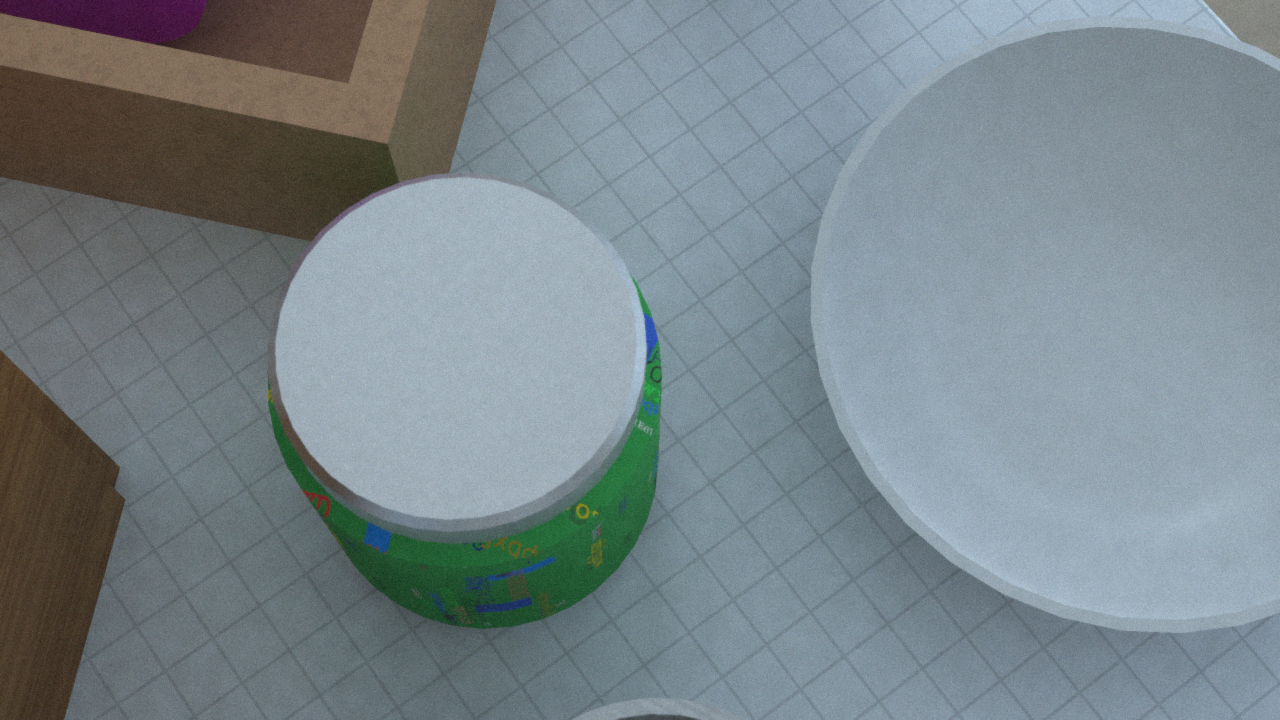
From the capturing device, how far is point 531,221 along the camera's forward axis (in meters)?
0.386

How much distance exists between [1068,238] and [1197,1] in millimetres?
84

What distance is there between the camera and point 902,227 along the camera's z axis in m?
0.472

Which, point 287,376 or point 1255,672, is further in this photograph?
point 1255,672

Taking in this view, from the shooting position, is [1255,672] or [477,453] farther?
[1255,672]

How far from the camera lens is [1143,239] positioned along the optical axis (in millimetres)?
485

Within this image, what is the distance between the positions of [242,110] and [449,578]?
0.117 m

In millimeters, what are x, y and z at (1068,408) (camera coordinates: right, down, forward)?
(109, 12, 471)

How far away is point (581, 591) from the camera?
1.459 feet

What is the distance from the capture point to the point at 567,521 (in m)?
0.384

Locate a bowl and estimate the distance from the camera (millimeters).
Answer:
(1071, 319), 479 millimeters

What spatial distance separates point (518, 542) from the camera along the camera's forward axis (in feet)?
1.253

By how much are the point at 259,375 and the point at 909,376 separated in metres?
0.167

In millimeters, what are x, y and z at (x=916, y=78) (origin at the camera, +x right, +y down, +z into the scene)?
(75, -77, 505)

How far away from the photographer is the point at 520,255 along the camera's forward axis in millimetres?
383

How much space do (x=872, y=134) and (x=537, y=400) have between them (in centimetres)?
12.9

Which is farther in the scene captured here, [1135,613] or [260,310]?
[260,310]

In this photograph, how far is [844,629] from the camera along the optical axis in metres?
0.457
